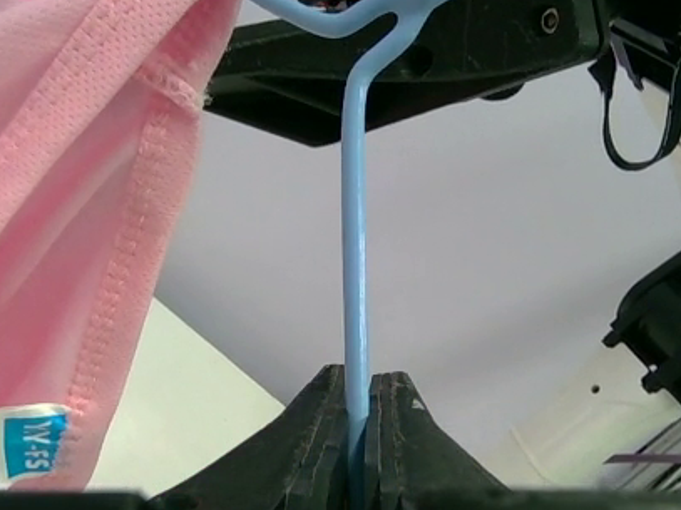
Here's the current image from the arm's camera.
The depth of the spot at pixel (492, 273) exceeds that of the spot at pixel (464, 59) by 582 mm.
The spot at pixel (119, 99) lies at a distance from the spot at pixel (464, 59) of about 85 mm.
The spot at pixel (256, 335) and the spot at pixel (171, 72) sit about 680 mm from each other.
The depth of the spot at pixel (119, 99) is 146 mm.
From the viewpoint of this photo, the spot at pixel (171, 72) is 146 mm away.
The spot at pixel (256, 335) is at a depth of 809 mm.
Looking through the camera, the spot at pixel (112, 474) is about 498 mm away.
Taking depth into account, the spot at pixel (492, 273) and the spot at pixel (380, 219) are 144 mm apart.
